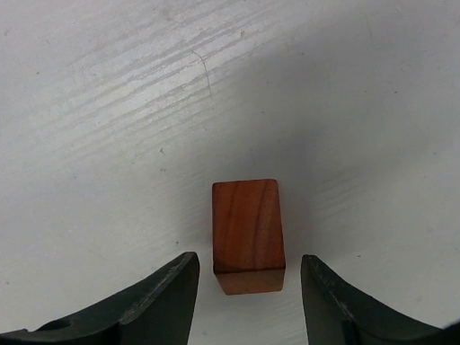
**Along the gripper's pointing direction, how far is the fingertip plane from the dark brown block, in millimeters? Reply in plain English.**
Ignoring sideways offset, the dark brown block is ahead of the fingertips along the gripper's pointing direction by 12 millimetres.

